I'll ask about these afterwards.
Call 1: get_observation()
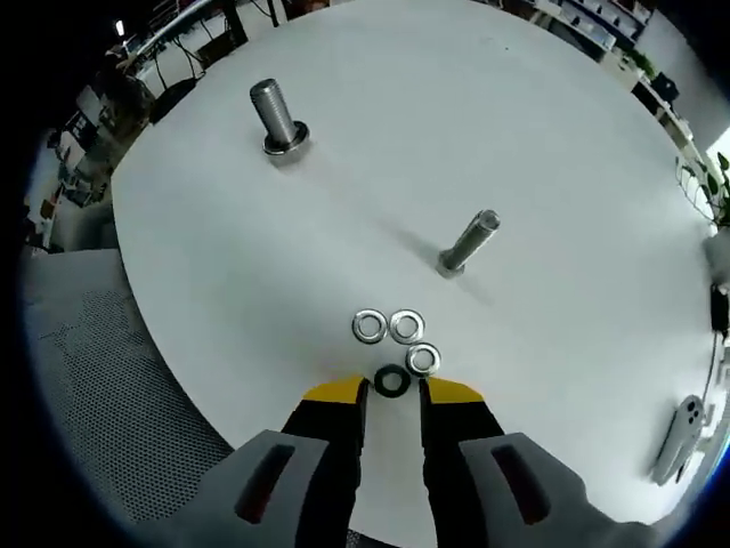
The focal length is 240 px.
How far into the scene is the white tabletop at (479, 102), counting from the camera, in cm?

17.9 cm

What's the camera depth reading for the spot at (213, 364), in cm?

12.4 cm

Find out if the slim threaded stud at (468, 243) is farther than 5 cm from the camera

yes

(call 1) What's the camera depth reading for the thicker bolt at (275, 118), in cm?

12.0 cm

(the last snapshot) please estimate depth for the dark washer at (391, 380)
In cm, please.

12.3 cm

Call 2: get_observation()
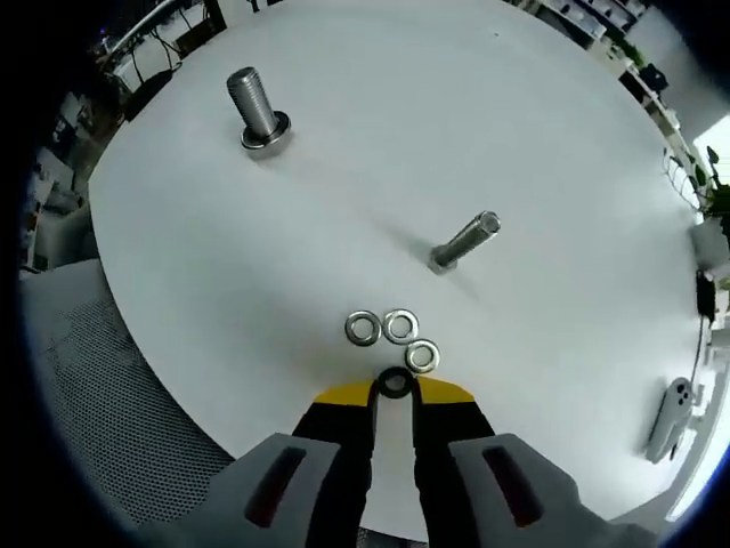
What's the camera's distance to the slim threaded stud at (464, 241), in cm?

9.5 cm

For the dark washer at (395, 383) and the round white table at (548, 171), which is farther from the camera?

the round white table

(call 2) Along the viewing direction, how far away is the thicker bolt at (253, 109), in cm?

10.1 cm

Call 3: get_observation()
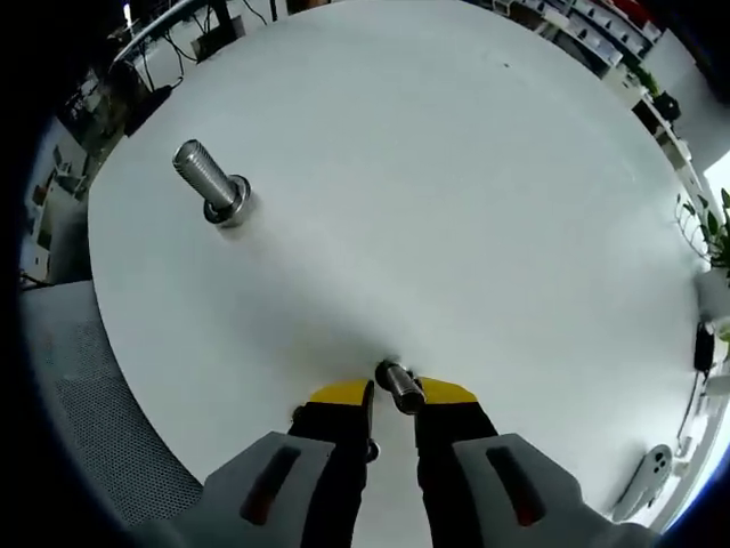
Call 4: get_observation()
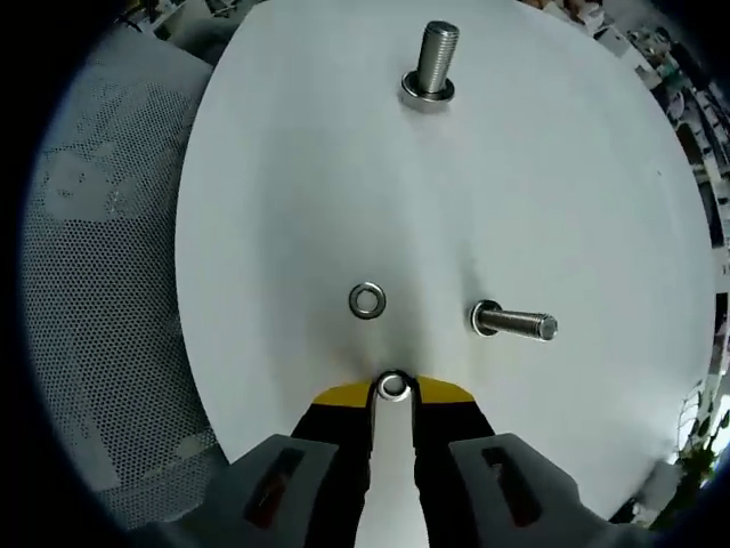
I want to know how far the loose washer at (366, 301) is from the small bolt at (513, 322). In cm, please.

7.4 cm

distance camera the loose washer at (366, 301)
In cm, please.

12.8 cm

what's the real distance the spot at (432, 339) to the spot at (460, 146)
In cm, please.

12.3 cm

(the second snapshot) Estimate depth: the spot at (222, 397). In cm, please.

11.3 cm

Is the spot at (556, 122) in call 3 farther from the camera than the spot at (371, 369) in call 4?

yes

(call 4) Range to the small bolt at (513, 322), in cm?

8.6 cm

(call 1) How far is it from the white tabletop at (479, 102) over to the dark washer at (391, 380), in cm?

25.0 cm

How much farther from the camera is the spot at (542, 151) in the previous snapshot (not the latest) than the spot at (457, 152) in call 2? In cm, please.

3.9 cm

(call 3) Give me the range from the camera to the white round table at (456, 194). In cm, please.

16.6 cm

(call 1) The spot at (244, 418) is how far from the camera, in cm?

11.6 cm

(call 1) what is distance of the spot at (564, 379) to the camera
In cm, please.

11.9 cm

